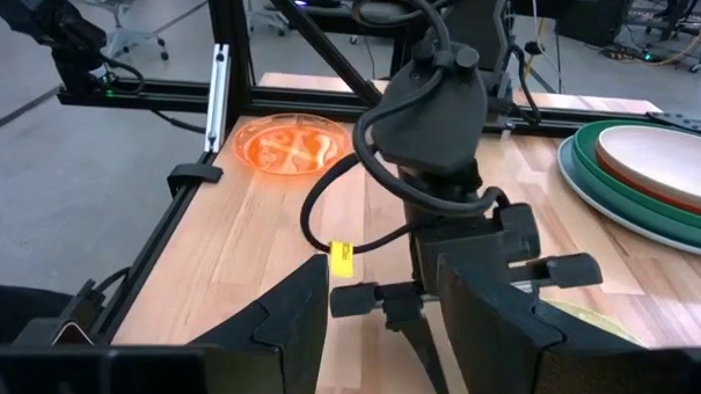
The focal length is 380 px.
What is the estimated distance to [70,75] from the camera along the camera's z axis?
0.551 m

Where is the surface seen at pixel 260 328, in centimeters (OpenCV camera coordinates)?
(-1.5, 2.2, 6.2)

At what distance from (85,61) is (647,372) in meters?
0.688

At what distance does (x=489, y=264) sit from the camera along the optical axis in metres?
0.216

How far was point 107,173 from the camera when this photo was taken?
1.759 metres

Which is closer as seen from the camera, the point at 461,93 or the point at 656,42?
the point at 461,93

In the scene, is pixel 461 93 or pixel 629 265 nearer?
pixel 461 93

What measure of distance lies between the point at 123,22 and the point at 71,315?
11.075 ft

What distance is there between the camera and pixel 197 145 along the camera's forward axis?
1.997 meters

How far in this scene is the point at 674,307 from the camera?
1.107ft

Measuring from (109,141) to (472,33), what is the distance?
7.110ft

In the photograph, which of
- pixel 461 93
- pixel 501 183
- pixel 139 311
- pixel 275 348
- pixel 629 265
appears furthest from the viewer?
pixel 501 183

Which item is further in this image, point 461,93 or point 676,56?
point 676,56

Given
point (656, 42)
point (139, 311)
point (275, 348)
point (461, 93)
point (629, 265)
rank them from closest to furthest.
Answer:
point (275, 348) < point (461, 93) < point (139, 311) < point (629, 265) < point (656, 42)

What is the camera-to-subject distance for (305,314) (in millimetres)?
72

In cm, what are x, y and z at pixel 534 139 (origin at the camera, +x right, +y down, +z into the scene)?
(27.9, -8.7, 56.8)

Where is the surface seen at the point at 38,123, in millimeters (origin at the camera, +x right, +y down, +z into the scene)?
(-1715, -405, 2076)

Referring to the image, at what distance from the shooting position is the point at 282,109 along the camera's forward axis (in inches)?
22.59

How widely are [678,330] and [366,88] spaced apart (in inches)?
17.44

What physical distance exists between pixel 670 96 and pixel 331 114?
3.383 meters

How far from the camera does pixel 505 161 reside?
51.7cm

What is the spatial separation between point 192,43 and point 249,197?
320.3 cm

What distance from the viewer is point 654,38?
12.337ft
